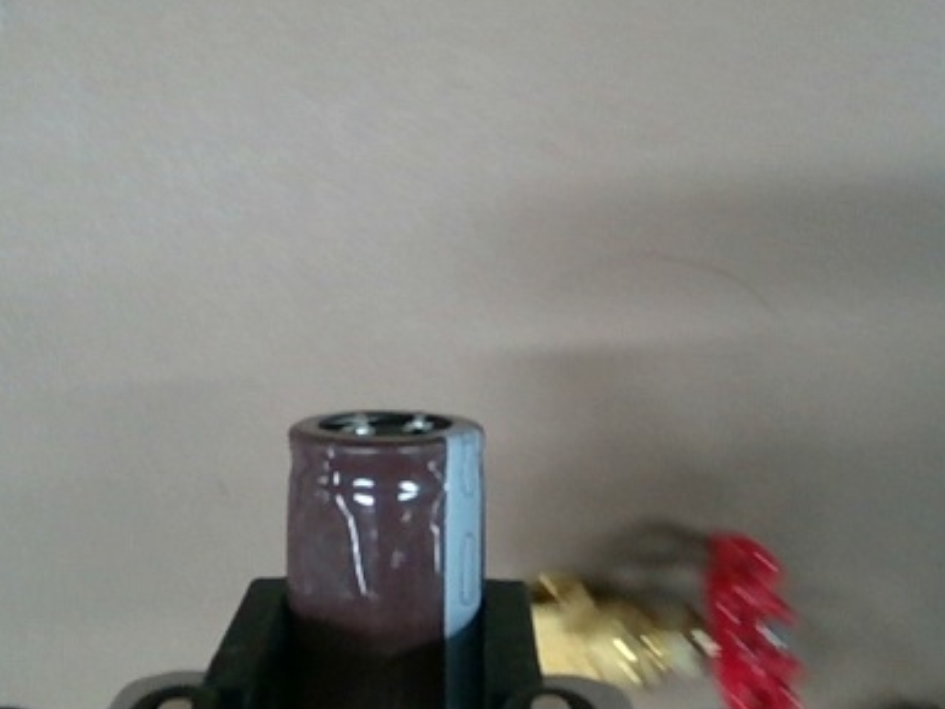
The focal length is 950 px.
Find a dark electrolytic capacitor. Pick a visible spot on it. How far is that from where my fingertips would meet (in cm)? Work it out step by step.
Where the fingertips would meet: pixel (385, 666), depth ~ 16.4 cm
Dark electrolytic capacitor: pixel (384, 565), depth ~ 13.6 cm
Ahead = object depth - fingertip depth = 13.6 - 16.4 = -2.8 cm
Right of the fingertips ~ 0.2 cm
Down from the fingertips ~ -2.5 cm
Distance = sqrt(ahead**2 + right**2 + down**2) = sqrt((-2.8)**2 + 0.2**2 + (-2.5)**2) = 3.8 cm
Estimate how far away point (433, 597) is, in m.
0.138
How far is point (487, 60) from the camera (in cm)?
25.9
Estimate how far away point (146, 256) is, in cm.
27.8
